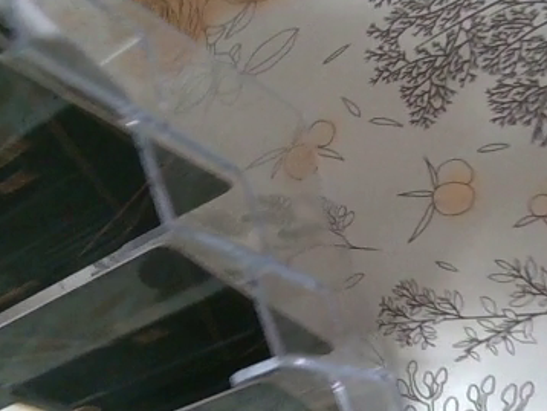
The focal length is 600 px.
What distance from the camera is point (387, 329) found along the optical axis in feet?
0.509

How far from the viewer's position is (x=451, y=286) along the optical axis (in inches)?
5.84

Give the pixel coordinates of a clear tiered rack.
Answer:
(326, 364)

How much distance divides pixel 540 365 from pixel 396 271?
4.4 cm

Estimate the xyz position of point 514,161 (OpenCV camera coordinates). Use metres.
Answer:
(0.060, -0.011, 0.145)

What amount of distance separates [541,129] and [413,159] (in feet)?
0.111

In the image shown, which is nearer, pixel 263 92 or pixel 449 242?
pixel 449 242

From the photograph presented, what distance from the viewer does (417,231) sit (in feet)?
0.510

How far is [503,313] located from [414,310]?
0.023m

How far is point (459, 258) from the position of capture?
0.487ft

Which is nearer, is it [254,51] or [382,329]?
[382,329]

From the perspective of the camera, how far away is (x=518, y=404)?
0.442ft

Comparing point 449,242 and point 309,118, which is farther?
point 309,118

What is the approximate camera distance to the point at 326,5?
7.14 inches

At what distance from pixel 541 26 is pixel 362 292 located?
0.271 ft

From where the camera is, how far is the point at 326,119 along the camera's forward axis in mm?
175

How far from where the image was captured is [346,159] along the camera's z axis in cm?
17.0

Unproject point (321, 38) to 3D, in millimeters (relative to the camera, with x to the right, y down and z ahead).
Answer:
(15, -48, 180)
